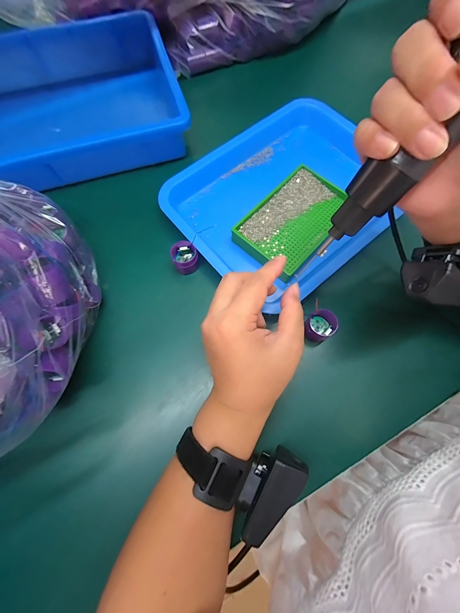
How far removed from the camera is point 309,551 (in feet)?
0.805

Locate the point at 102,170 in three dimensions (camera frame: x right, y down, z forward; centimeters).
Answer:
(-17.5, -18.7, 36.3)

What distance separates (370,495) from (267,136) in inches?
17.41

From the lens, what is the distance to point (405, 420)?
279 millimetres

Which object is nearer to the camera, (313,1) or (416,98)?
(416,98)

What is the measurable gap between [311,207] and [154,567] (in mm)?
378

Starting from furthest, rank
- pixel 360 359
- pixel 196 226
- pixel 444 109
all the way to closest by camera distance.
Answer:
pixel 196 226, pixel 360 359, pixel 444 109

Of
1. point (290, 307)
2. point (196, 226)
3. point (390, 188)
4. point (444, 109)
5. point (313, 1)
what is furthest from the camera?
point (313, 1)

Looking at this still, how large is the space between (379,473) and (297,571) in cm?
11.0

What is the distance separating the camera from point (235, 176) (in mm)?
369

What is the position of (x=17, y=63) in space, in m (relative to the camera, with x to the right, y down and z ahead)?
(-0.324, -0.372, 0.404)

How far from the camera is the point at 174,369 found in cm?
31.9

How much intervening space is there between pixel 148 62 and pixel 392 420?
0.625m

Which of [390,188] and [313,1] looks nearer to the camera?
[390,188]

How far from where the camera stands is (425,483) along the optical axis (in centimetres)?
20.3

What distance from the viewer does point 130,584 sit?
0.605 ft

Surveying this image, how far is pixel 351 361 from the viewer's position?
30.7 centimetres

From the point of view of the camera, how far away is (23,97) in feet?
1.394

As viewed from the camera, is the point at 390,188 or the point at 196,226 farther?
the point at 196,226

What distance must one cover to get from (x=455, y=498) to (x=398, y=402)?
0.349 ft

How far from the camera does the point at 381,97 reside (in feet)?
0.469

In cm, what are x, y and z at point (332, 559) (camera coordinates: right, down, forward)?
(8.5, 21.0, 21.9)
